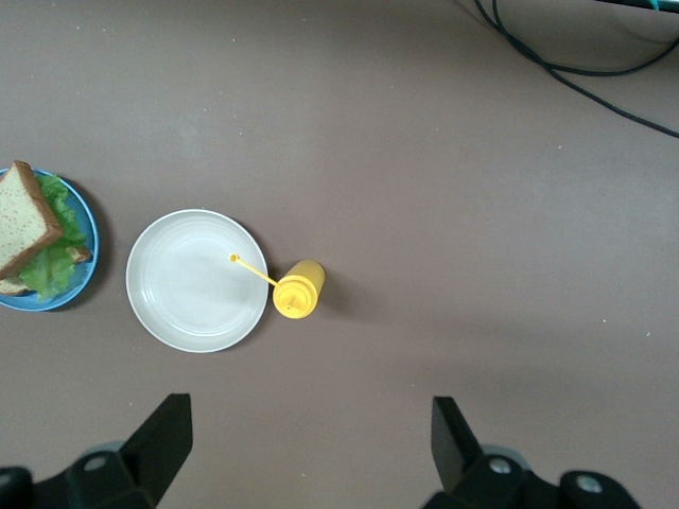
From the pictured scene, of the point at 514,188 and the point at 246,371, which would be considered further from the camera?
the point at 246,371

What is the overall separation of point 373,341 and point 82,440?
469mm

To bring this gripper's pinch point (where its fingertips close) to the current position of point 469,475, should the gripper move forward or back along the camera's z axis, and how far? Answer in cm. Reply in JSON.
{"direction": "back", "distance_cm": 6.2}

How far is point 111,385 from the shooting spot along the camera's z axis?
60.8 centimetres

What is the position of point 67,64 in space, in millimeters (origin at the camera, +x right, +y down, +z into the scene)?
(-378, -265, 560)

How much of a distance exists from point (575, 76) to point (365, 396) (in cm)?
52.3

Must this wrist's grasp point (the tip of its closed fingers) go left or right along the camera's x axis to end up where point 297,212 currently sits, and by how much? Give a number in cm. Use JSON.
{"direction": "left", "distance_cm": 5.1}

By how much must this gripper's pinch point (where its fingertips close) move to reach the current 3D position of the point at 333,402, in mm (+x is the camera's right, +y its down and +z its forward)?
(-2, 154, 434)

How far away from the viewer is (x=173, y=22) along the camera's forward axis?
54.9 centimetres

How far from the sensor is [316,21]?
54.3 centimetres

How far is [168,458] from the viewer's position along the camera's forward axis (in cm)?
12.9

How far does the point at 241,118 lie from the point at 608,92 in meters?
0.49

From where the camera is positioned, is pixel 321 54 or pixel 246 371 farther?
pixel 246 371

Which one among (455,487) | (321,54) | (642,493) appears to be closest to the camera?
(455,487)

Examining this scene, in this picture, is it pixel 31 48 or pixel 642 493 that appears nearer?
pixel 31 48

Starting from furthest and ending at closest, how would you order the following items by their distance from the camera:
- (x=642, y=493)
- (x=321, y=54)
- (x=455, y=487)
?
(x=642, y=493) → (x=321, y=54) → (x=455, y=487)

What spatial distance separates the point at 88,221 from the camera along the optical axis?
1.858 ft

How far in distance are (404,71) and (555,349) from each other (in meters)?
0.44

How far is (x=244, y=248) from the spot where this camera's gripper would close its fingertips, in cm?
42.3

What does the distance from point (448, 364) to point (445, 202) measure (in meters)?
0.23

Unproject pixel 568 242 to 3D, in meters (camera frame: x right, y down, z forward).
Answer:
(0.312, -0.019, 0.562)

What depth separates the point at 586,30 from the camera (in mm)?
532

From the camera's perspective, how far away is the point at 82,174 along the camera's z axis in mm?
576

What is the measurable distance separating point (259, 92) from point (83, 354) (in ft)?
1.51

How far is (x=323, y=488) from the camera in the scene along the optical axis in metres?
0.61

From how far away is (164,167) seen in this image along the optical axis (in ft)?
1.87

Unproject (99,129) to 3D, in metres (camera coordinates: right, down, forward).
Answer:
(-0.339, -0.176, 0.568)
